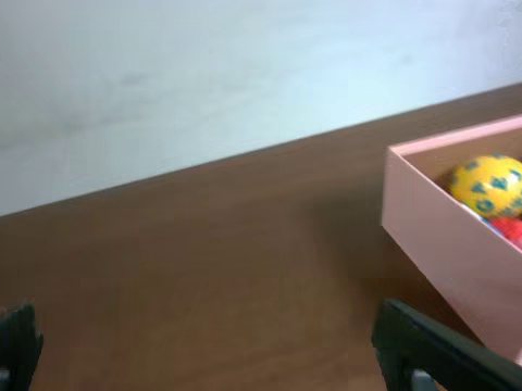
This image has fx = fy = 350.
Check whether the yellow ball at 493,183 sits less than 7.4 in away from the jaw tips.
nope
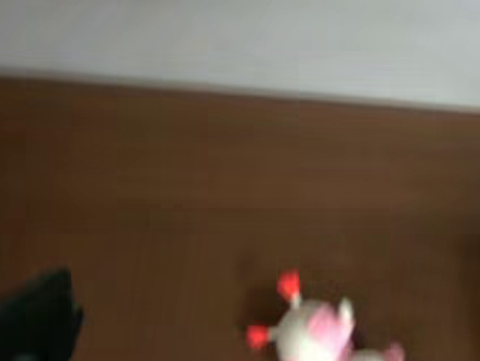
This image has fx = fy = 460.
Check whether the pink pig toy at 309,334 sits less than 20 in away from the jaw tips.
yep
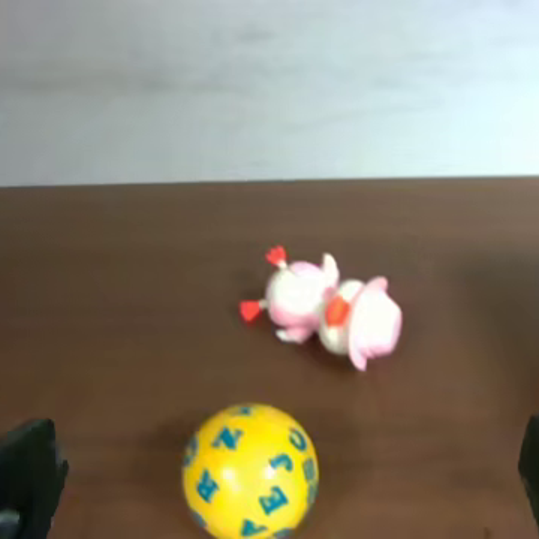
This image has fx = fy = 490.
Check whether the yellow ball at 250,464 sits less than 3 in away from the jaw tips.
nope
